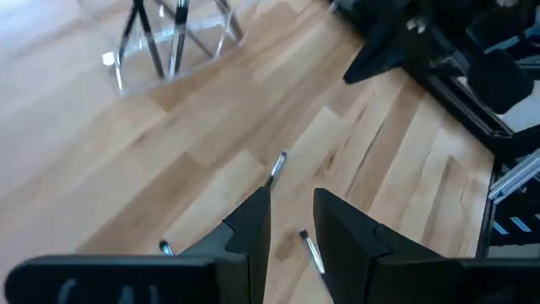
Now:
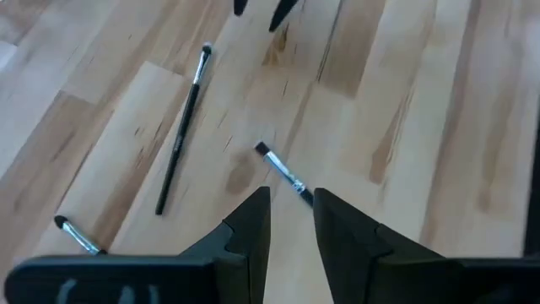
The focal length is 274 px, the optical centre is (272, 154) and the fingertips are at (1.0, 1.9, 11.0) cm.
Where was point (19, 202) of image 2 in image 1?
[137, 221]
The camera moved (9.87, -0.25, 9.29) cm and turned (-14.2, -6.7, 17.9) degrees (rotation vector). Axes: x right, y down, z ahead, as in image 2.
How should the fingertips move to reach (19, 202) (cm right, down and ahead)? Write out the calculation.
Same point in image 1: (137, 221)
Lens distortion: small
Corrected for the turn = (137, 221) rotated by (14.2, 6.7, -17.9) degrees = (194, 181)
Disparity in x = 194 - 19 = 175 px
Pixels from centre = 194 - 272 = -78 px
Depth = (focal length × move right - pixels from centre × move ahead) / disparity = (274 × 9.87 - (-78) × 9.29) / 175 = (2704.38 - (-724.62)) / 175 = 3429 / 175 = 19.6 cm
Right of the camera ≈ -18.3 cm
Down from the camera ≈ 3.4 cm
From the fingertips = (right, down, depth) - fingertips = (-18.3, 3.4, 19.6) - (1.0, 1.9, 11.0) = (-19.3, 1.5, 8.6) cm
If I closed now, would that point be between the fingertips? no
